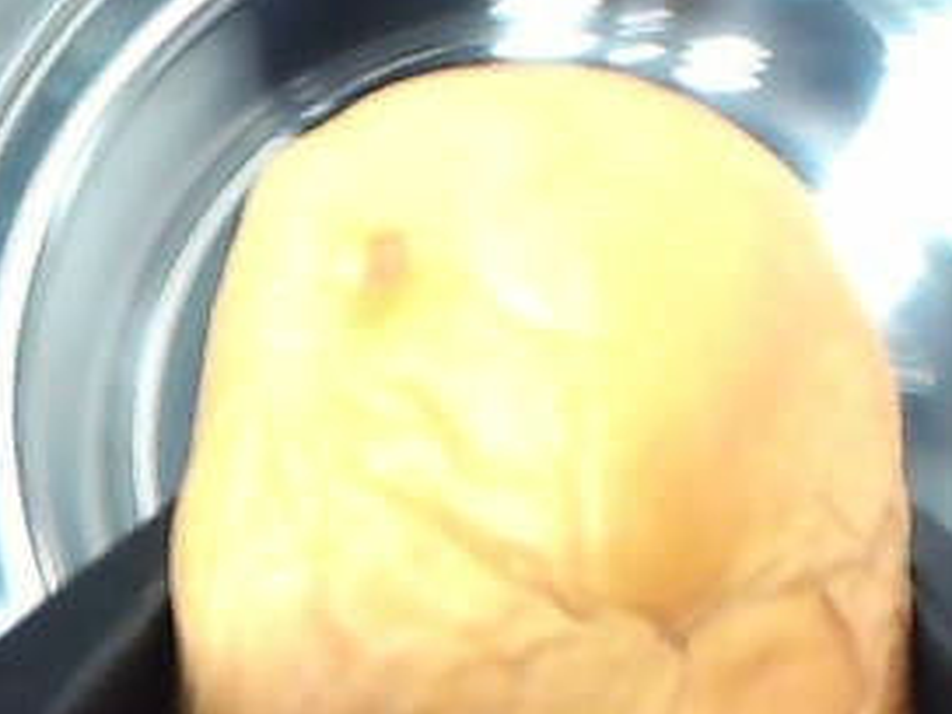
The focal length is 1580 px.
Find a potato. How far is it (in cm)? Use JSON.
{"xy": [540, 561], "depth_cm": 9.0}
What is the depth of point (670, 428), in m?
0.09
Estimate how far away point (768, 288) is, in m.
0.10
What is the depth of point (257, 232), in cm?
11.3
